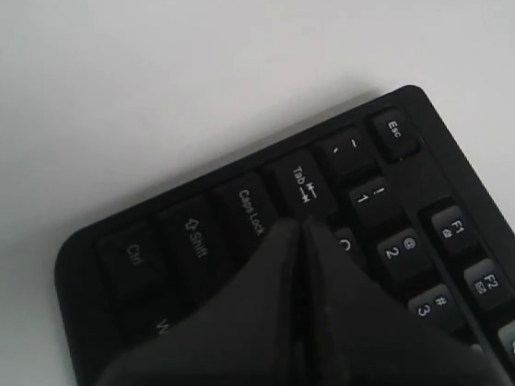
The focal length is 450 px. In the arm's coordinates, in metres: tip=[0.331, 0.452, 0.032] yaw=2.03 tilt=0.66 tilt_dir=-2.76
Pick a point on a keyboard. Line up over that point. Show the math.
Keyboard: pixel (381, 170)
Going straight down, the gripper lands at: (288, 279)
Gap right in the image ≈ 0.031 m
Gap up in the image ≈ 0.036 m
Image right, in the arm's axes = (cos(yaw), sin(yaw)) = (cos(2.03), sin(2.03)) = (-0.443, 0.896)
Image up, in the arm's axes = (-sin(yaw), cos(yaw)) = (-0.896, -0.443)
Move = gap right · image right + gap up · image up = 0.031 · (-0.443, 0.896) + 0.036 · (-0.896, -0.443) = (-0.046, 0.012) m
Target = tip + move = (0.331, 0.452) + (-0.046, 0.012) = (0.285, 0.464) m
Distance to move = √((-0.046)² + 0.012²) = 0.048 m
Lined up before the move (within 0.02 m)? 0.048 ≥ 0.02, so no
